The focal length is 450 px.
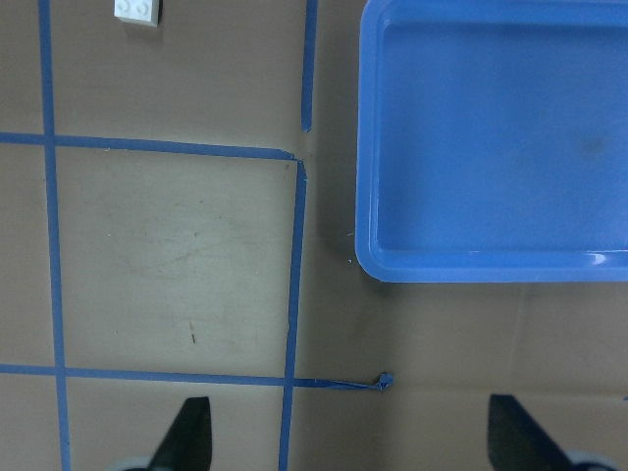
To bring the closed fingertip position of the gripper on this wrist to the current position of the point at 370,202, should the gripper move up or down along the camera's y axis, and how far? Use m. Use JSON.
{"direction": "up", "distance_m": 0.090}

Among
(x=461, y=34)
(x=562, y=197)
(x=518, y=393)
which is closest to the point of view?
(x=461, y=34)

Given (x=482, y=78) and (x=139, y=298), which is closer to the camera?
(x=482, y=78)

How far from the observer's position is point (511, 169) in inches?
17.66

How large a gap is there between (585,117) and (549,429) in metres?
0.340

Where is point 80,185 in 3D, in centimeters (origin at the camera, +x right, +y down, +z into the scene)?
(-22.9, -5.0, 44.2)

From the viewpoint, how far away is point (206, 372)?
1.593 ft

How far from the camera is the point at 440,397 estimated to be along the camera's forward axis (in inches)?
19.63

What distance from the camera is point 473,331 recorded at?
48.4 centimetres

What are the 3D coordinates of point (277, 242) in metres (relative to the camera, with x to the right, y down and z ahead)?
(-0.040, 0.006, 0.459)

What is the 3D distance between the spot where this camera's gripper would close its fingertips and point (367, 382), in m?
0.349

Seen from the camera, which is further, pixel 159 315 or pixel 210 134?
pixel 159 315

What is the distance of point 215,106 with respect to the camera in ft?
1.414

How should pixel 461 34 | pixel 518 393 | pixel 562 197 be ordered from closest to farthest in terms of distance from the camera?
pixel 461 34 < pixel 562 197 < pixel 518 393

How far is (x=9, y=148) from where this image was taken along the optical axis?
1.423ft

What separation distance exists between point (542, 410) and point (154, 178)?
48.3cm

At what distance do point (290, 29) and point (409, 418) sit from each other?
1.377 feet

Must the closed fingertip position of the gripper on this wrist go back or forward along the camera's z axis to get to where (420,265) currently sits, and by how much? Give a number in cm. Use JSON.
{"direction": "forward", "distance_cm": 28.3}

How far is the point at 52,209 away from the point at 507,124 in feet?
1.481

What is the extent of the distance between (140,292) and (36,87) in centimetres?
21.7

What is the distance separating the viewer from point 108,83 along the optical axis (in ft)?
1.393

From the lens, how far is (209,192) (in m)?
0.447

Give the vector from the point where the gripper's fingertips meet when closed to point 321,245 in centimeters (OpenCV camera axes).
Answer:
(-0.8, -4.9, 30.0)

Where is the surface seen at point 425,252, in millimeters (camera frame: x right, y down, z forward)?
(111, 16, 463)

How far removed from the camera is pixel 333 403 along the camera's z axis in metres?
0.497

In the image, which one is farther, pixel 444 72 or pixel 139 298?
pixel 139 298

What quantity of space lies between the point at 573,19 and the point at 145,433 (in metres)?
0.597
